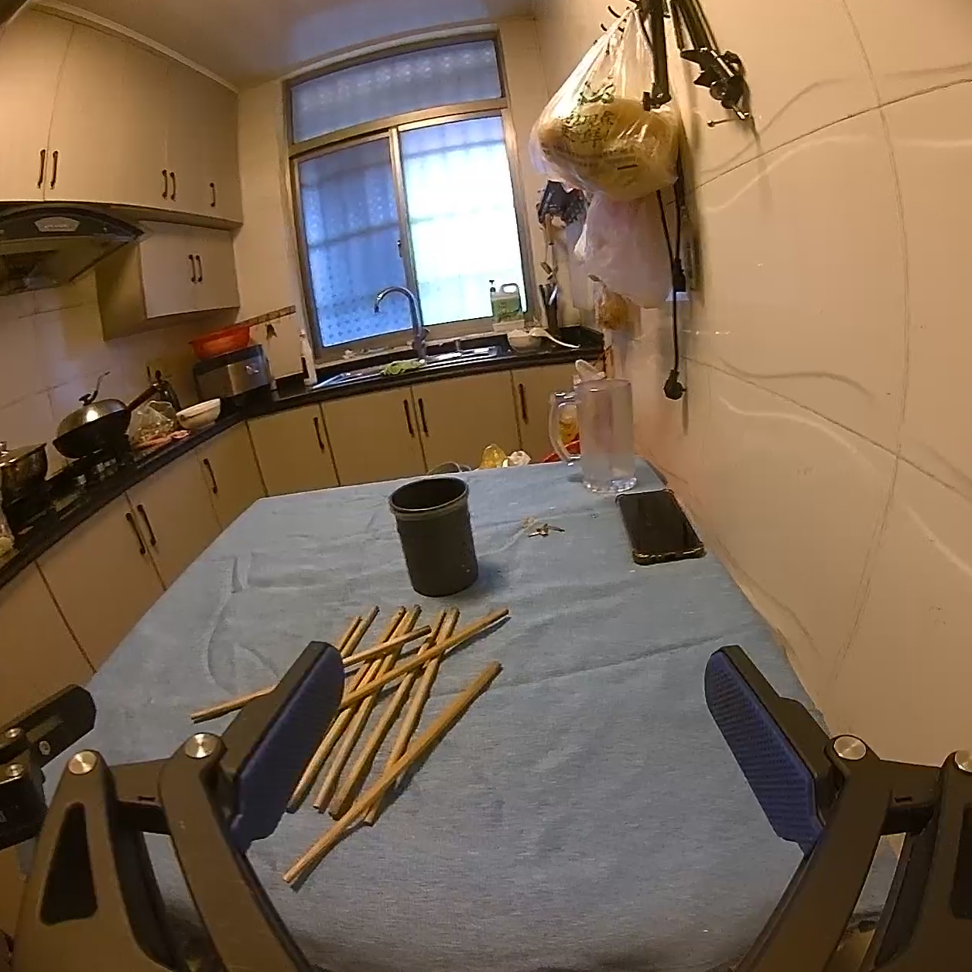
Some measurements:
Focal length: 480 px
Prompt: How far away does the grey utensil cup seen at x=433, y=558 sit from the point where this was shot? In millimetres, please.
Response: 459 mm

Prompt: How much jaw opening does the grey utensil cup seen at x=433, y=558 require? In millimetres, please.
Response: 71 mm

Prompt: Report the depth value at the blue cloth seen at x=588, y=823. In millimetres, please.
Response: 235 mm

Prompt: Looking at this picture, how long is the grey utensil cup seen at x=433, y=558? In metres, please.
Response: 0.126 m

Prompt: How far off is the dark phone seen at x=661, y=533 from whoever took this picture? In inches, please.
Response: 20.7 in

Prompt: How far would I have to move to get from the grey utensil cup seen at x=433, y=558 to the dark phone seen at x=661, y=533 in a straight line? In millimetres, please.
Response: 254 mm

